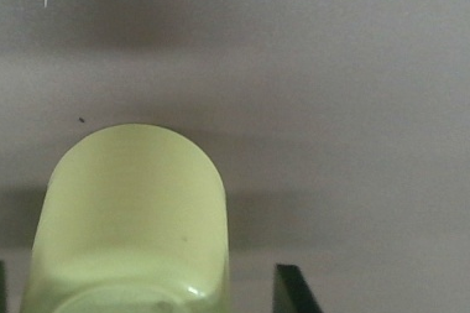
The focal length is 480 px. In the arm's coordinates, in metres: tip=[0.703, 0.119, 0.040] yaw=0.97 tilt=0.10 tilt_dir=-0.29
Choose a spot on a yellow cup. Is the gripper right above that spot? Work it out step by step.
Yellow cup: at (130, 275)
Going straight down, the gripper lands at: (144, 277)
Error right in the picture ≈ -0.001 m
Error up in the picture ≈ 0.028 m
Picture right, in the arm's axes = (cos(yaw), sin(yaw)) = (cos(0.97), sin(0.97)) = (0.565, 0.825)
Picture up, in the arm's axes = (-sin(yaw), cos(yaw)) = (-0.825, 0.565)
Move = error right · picture right + error up · picture up = -0.001 · (0.565, 0.825) + 0.028 · (-0.825, 0.565) = (-0.024, 0.015) m
New position = tip + move = (0.703, 0.119) + (-0.024, 0.015) = (0.679, 0.134) m
Distance to move = √((-0.024)² + 0.015²) = 0.028 m
Lined up (within 0.02 m)? 0.028 ≥ 0.02, so no
